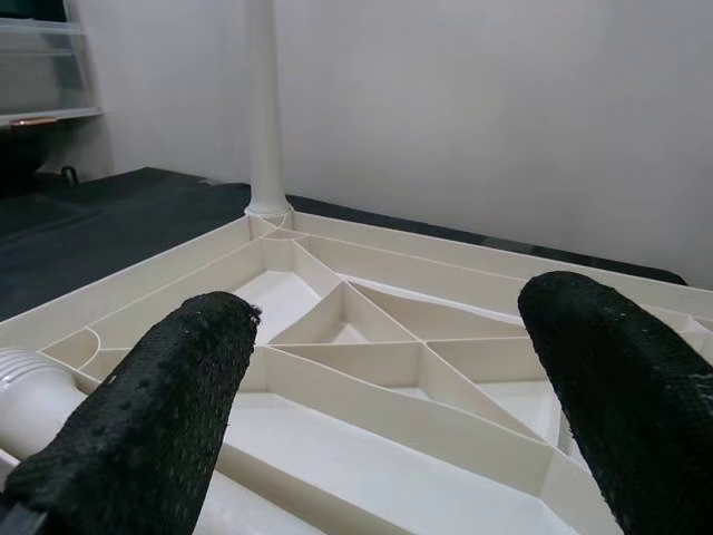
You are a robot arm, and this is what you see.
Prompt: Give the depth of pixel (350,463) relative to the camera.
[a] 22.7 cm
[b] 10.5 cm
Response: [a]

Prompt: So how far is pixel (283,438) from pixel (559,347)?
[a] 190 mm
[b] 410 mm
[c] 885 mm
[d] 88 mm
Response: [a]

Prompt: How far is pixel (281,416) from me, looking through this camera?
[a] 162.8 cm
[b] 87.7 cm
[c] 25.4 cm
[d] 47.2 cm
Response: [c]

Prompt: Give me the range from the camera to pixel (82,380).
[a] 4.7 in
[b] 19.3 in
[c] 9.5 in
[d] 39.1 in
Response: [c]

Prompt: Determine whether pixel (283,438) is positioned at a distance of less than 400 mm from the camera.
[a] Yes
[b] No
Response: [a]

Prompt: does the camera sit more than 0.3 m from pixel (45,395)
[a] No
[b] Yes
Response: [a]

